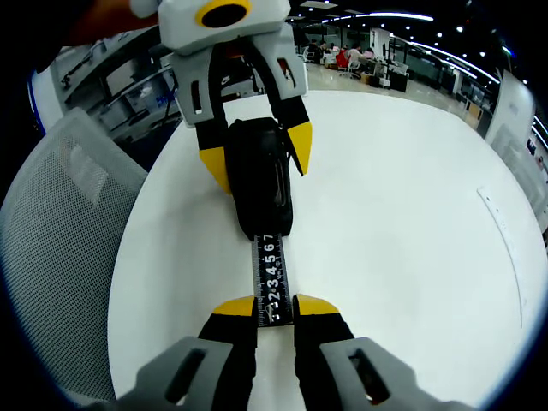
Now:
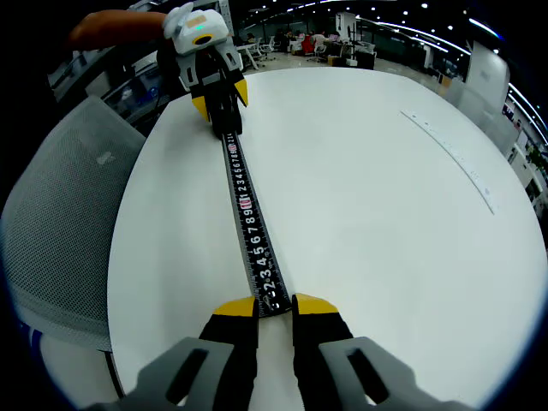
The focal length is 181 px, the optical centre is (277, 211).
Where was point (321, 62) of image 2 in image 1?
[354, 78]
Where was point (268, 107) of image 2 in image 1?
[329, 167]
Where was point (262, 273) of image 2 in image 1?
moved
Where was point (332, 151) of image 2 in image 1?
[422, 296]
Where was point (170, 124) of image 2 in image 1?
[178, 159]
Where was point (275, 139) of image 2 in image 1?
[348, 263]
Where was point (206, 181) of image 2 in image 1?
hidden
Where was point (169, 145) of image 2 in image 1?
[169, 211]
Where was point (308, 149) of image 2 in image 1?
[395, 292]
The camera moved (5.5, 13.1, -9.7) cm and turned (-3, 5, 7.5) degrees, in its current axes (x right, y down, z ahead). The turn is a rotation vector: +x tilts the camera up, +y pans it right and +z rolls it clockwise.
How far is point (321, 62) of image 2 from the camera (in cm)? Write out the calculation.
Same point in image 1: (354, 78)
Lens distortion: too large to triangulate
Estimated depth ≈ 347.4 cm
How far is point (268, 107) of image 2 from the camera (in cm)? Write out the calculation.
Same point in image 1: (329, 167)
Lens distortion: too large to triangulate
Estimated depth ≈ 31.3 cm
